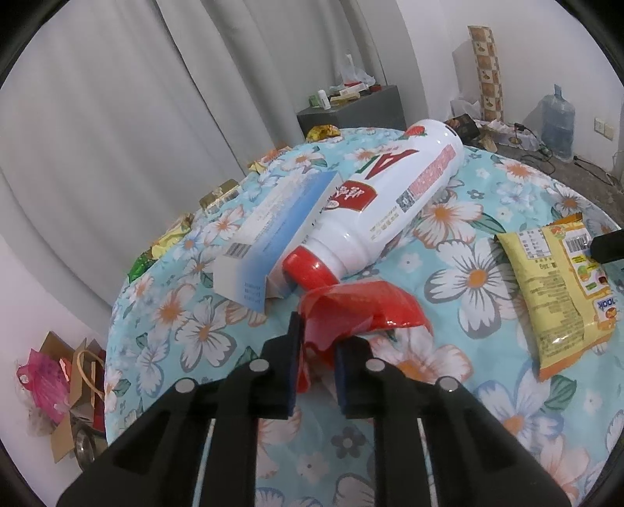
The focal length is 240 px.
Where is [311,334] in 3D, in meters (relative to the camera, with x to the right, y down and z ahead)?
(-0.001, 0.032, 0.104)

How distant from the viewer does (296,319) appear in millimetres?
109

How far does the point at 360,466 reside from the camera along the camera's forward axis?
0.09m

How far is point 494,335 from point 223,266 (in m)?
0.21

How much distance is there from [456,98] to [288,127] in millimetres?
1331

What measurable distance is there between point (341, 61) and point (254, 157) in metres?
0.88

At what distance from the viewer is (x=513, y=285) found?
0.402ft

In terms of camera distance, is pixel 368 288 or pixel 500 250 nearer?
pixel 368 288

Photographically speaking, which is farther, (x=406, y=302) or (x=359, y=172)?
(x=359, y=172)

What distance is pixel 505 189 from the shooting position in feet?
0.59

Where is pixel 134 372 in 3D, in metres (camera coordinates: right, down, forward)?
(-0.193, 0.119, 0.188)

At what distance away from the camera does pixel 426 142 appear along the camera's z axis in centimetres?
16.8

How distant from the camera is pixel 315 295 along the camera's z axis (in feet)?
0.38

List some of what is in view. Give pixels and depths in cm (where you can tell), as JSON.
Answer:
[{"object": "blue-white box", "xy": [273, 234], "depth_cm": 19.9}, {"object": "dark cabinet", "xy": [351, 107], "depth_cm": 97.1}, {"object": "water jug", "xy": [558, 117]}, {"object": "white bottle", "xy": [394, 199], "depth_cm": 15.6}, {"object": "round worktop", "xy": [488, 273], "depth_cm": 13.7}, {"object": "red wrapper", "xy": [363, 308], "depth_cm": 10.6}]

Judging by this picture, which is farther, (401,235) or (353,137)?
(353,137)

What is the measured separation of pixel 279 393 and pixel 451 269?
142 millimetres

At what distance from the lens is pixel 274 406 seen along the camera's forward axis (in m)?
0.06

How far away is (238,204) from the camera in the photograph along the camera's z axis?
33.7 centimetres
